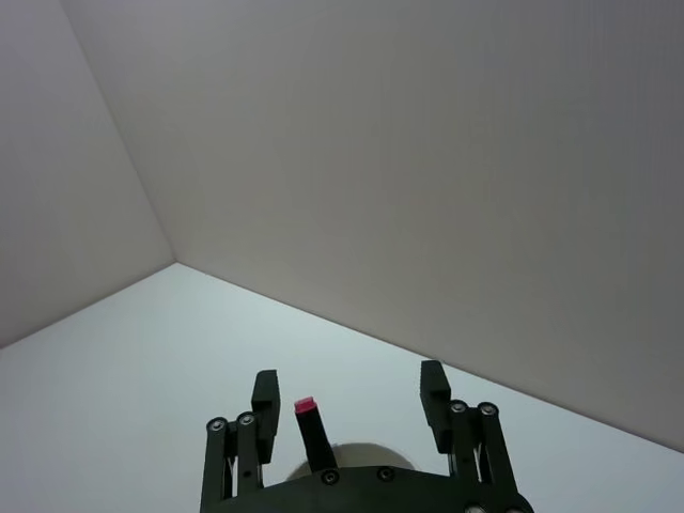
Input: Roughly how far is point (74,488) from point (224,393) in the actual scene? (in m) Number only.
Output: 0.186
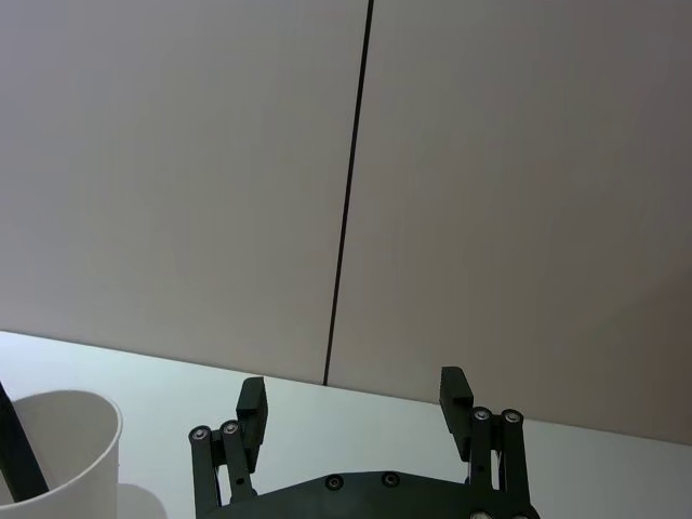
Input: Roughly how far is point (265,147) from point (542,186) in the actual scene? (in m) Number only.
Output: 0.293
